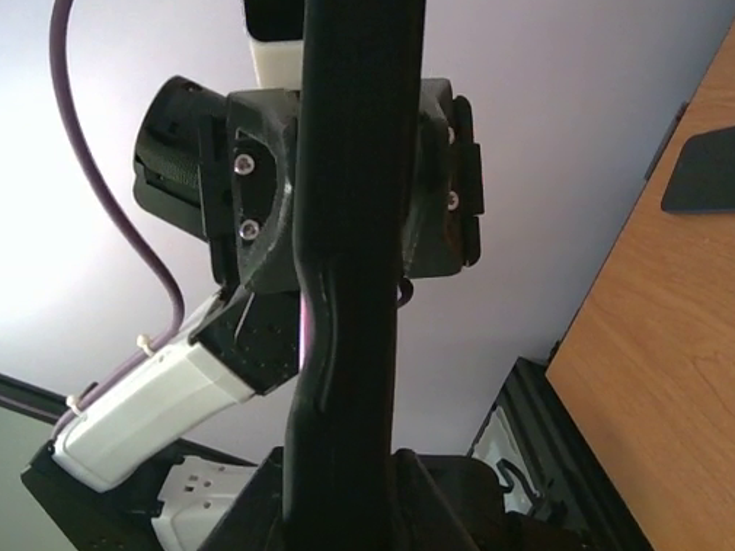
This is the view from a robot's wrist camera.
**Camera-to-surface at (596, 419) range?
[A] 110.5 centimeters [B] 51.5 centimeters**
B

**Camera-to-surface at (405, 340) range?
[A] 124.5 centimeters [B] 371.4 centimeters [C] 72.1 centimeters [D] 215.0 centimeters**
C

**Camera-to-surface at (473, 188) range?
[A] 13.5 centimeters [B] 8.2 centimeters [C] 22.1 centimeters**
C

**Camera-to-surface at (457, 509) range?
[A] 21.3 centimeters [B] 144.0 centimeters [C] 40.2 centimeters [D] 76.1 centimeters**
C

**Camera-to-surface at (543, 127) range?
[A] 122.7 centimeters [B] 236.1 centimeters [C] 63.8 centimeters**
C

**Camera-to-surface at (501, 106) range?
[A] 63.2 centimeters [B] 114.8 centimeters**
A

